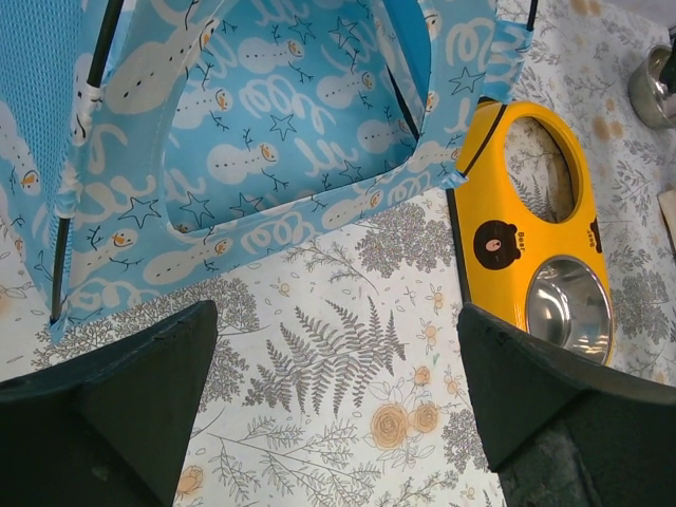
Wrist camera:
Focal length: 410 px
**How far into the scene is the spot at column 411, row 97, counting from the camera?**
It's 0.400 meters away.

**Is the spot at column 350, row 32 at a shallower depth than the spot at column 651, row 114?**
Yes

**Can you tell how far the spot at column 68, row 451 is from the camera?**
Looks like 0.069 meters.

**What depth would a depth sensor at the camera report for the spot at column 644, row 262?**
The camera is 0.589 meters from the spot at column 644, row 262.

**How much is the distance from the spot at column 411, row 97 to the spot at column 68, row 451?**
Roughly 0.398 meters in a straight line.

**Tell me if the spot at column 299, row 125 is farther away than the spot at column 80, row 489.**
Yes

